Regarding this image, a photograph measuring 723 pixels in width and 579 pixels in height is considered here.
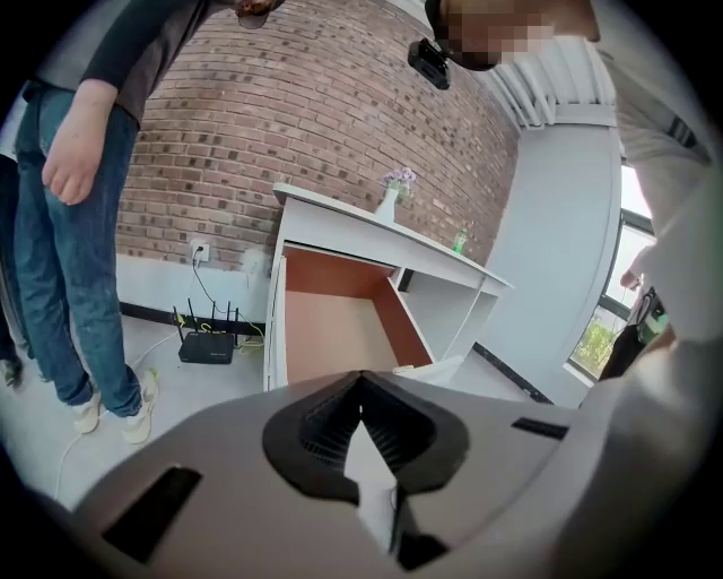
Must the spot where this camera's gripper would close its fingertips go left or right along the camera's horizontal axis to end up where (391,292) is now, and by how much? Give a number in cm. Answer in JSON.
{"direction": "right", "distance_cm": 7.2}

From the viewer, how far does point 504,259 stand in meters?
1.457

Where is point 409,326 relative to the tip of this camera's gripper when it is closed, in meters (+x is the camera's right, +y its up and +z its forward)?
(0.103, -0.035, 0.279)

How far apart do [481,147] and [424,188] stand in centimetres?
80.7

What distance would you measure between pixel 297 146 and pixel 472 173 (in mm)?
1305

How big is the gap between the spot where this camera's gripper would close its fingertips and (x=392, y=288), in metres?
0.360

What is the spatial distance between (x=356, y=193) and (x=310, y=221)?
2.181 ft

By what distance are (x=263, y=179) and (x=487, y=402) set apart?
3.144 feet

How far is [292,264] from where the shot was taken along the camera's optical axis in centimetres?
35.2

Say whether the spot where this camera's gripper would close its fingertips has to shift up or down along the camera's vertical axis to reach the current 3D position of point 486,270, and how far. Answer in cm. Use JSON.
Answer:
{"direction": "up", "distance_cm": 12.1}

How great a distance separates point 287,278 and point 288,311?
0.253 ft

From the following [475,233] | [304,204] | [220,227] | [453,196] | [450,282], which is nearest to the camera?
[304,204]

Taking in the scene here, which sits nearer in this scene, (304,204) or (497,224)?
(304,204)

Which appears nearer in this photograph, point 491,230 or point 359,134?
point 359,134

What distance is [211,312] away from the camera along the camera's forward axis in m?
0.733

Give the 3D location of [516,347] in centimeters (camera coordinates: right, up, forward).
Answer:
(147.3, -56.2, 125.1)

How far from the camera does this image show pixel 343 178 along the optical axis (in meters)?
0.790

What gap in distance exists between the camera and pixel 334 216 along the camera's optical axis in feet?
1.066

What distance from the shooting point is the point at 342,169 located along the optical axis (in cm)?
76.8

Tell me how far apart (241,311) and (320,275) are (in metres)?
0.708

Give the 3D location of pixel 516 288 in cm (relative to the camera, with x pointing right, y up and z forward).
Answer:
(150.9, -0.1, 133.5)

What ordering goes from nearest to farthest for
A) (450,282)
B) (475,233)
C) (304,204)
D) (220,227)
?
(304,204) < (220,227) < (450,282) < (475,233)

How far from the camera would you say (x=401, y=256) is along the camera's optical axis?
43.9cm

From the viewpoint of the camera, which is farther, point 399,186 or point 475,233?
point 475,233

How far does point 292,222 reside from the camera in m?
0.297

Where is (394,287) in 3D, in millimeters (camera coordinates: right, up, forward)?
(89, 3, 461)

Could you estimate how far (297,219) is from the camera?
0.299 metres
